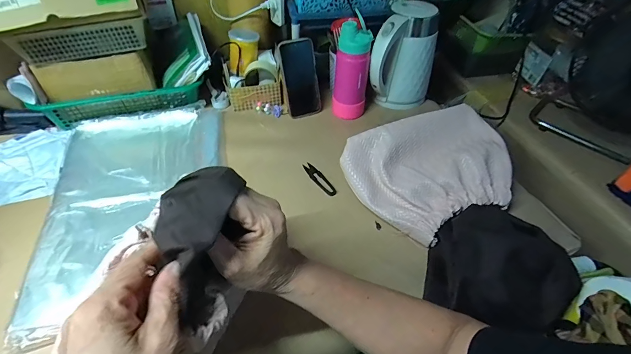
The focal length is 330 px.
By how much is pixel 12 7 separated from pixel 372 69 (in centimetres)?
64.5

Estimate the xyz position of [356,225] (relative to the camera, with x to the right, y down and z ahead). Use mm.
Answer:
(73, 85, 576)

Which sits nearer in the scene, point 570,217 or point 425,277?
point 425,277

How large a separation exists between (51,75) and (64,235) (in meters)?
0.339

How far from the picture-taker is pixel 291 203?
0.612 m

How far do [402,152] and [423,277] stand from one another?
226mm

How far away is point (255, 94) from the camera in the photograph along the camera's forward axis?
0.769 meters

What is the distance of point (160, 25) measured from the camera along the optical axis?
2.680 ft

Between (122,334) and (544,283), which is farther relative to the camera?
(544,283)

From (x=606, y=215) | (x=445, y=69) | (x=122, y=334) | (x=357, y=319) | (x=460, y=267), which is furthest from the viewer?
(x=445, y=69)

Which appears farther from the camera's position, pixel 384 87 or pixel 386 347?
pixel 384 87

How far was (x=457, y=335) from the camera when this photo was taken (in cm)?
33.7

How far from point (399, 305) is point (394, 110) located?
56.7cm

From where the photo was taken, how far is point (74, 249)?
49.7 cm

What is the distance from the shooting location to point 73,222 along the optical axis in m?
0.532

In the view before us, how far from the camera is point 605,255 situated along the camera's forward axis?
64.4 centimetres

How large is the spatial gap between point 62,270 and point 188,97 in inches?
16.61

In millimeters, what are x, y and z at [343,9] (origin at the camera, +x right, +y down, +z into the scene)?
(65, -392, 765)

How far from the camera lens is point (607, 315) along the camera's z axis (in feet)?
1.653

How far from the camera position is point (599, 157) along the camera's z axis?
73.6 centimetres

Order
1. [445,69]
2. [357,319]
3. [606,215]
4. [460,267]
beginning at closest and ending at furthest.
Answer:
[357,319] < [460,267] < [606,215] < [445,69]

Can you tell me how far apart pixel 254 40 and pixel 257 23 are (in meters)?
0.068

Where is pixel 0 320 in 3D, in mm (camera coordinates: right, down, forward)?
(-438, 199, 454)
